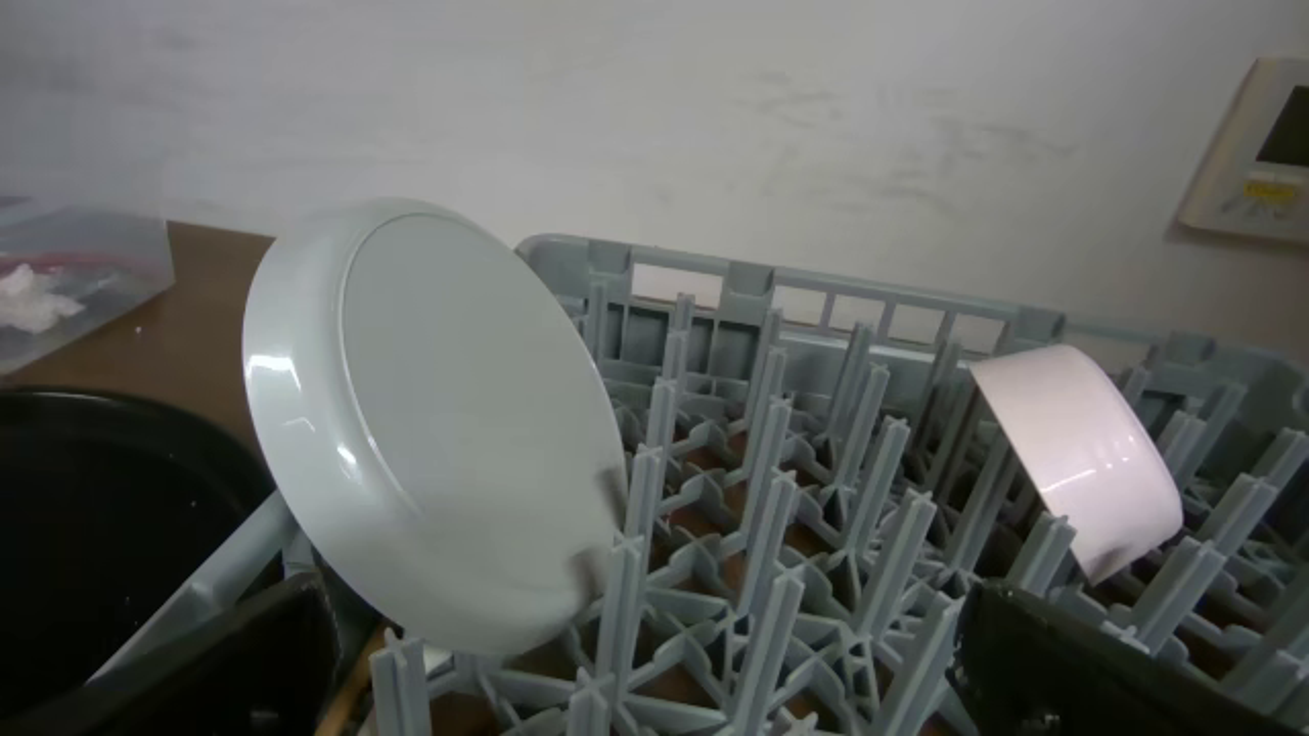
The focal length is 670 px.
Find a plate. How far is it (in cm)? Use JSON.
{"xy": [438, 430], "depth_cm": 21.7}
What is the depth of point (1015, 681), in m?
0.082
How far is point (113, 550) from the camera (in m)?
0.303
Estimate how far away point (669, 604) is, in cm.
30.1
